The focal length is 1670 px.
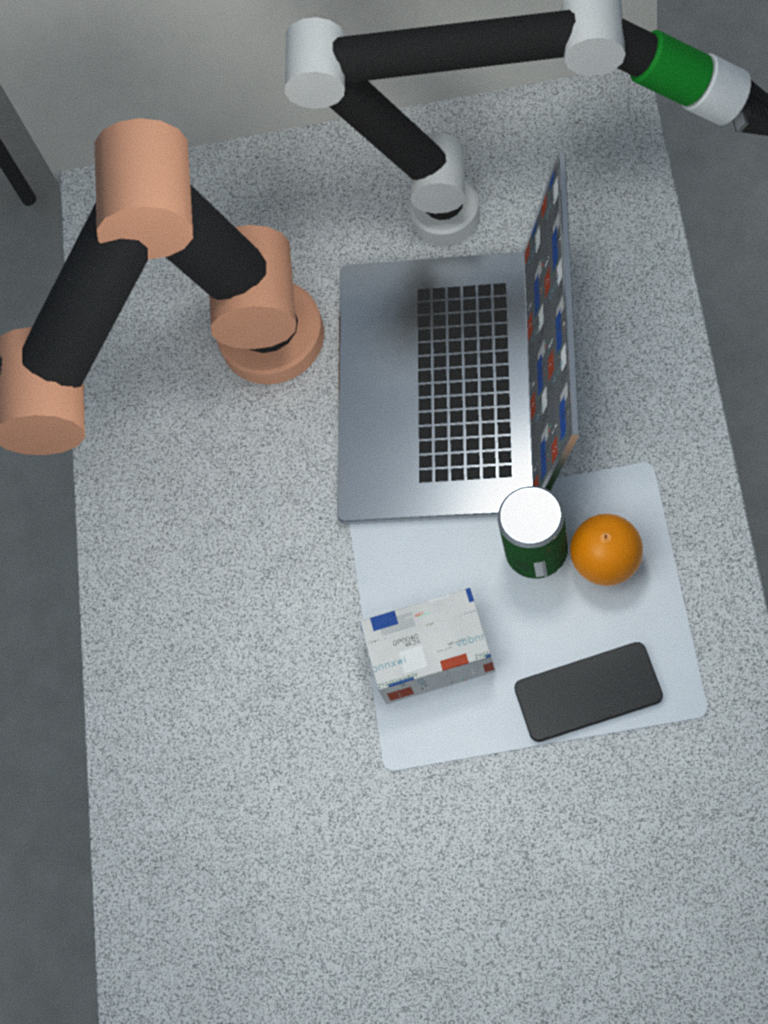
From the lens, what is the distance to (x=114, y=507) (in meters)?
2.050

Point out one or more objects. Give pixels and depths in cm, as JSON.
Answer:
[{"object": "laptop", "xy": [457, 376], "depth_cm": 203.2}, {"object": "can", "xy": [533, 532], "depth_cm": 183.7}]

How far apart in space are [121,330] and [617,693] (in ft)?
2.602

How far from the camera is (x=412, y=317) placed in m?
2.072

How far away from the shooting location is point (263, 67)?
2102 mm

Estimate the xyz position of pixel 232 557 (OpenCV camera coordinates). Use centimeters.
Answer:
(-18.2, 5.5, 200.2)

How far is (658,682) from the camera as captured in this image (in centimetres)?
185.9

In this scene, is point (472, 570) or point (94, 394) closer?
point (472, 570)

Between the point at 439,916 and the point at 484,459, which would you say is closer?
the point at 439,916

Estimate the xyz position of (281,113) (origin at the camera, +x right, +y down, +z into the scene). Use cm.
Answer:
(-13.5, -52.4, 219.2)

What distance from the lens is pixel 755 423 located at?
2.744 meters

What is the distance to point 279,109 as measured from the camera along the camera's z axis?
2.184m

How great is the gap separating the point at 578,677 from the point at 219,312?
58.8 cm

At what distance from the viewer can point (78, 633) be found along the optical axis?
2.779 meters

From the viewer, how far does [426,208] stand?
6.726 ft

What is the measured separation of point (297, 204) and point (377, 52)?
386mm

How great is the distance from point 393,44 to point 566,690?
738 millimetres

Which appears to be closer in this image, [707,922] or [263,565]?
[707,922]
